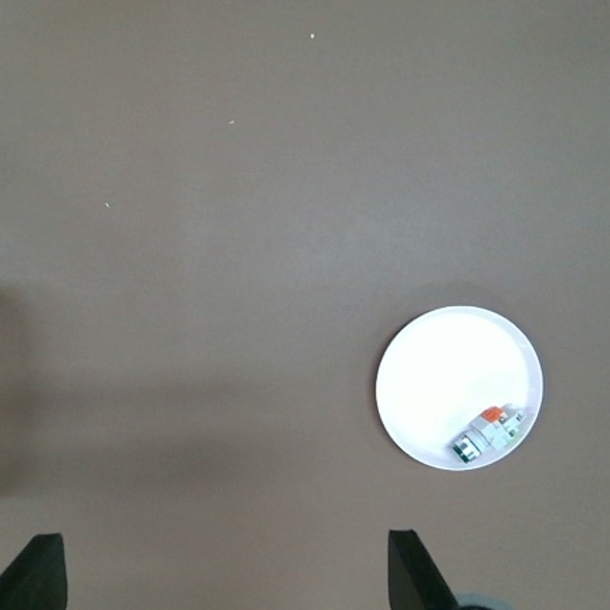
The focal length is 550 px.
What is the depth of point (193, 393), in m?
0.634
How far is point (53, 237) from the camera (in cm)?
62.6
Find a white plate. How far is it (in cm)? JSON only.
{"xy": [460, 361], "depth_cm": 61.7}
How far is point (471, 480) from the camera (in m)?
0.632
